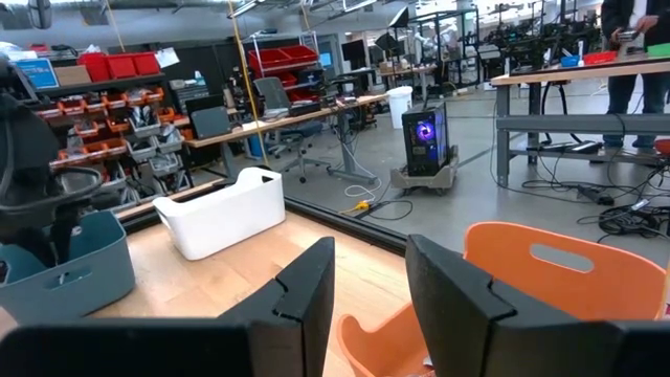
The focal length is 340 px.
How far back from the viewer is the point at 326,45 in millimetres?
5203

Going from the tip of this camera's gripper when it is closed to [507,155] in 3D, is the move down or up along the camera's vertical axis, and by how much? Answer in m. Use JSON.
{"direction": "up", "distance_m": 0.293}

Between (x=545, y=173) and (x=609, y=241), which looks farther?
(x=545, y=173)

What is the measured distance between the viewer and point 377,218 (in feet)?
8.268

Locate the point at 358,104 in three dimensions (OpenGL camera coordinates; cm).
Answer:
(19.0, 77.1, -299.8)

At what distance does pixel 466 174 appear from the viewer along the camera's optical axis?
305.2 cm

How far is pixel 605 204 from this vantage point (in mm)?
2078

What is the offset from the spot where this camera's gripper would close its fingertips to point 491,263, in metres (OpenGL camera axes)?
(0.136, -0.050, -0.211)

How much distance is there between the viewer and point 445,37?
489.1cm

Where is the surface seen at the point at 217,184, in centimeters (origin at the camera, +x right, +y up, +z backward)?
(-30.1, 1.6, -85.0)

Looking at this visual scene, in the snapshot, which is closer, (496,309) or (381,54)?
(496,309)

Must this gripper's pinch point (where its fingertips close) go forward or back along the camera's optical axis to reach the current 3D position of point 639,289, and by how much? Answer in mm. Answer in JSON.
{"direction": "forward", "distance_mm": 128}

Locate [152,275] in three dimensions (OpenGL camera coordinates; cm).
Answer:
(-27.6, -12.6, -50.2)

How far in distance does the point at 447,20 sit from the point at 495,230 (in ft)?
17.623

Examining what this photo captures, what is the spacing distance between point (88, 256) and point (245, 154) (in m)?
3.384

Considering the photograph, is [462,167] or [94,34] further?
[94,34]

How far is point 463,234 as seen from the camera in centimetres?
210.0

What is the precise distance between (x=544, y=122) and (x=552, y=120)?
0.045 m

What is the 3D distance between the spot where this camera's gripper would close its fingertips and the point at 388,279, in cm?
30.6

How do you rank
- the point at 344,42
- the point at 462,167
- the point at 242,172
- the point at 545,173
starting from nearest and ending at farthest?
the point at 242,172
the point at 545,173
the point at 462,167
the point at 344,42

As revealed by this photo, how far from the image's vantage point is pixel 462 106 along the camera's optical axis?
16.947 feet

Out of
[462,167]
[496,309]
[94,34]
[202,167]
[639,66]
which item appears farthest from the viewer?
[94,34]

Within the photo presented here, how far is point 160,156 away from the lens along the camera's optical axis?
2581 mm

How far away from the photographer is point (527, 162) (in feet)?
9.907

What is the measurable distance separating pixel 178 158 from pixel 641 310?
2.832 metres

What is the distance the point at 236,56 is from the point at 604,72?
4475 millimetres

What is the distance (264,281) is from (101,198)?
24.7 cm
